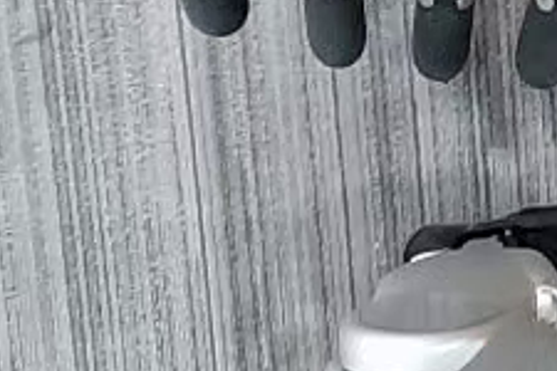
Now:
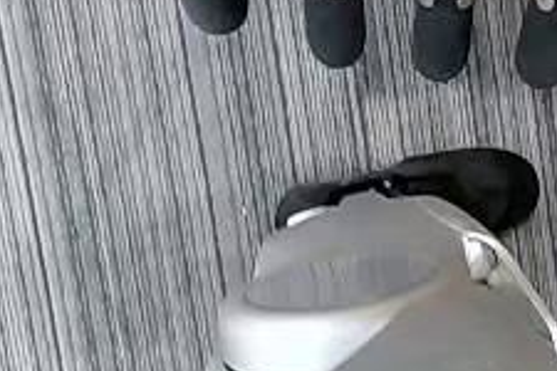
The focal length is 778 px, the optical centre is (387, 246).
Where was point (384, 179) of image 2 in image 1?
[506, 228]
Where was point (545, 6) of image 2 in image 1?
on the gripper
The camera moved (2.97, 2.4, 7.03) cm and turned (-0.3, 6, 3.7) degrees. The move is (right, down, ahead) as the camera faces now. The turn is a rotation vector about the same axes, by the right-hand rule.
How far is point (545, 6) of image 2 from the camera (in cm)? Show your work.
Same point in image 1: it moves with the camera, so can't triangulate
Depth by eye ≈ 15.5 cm
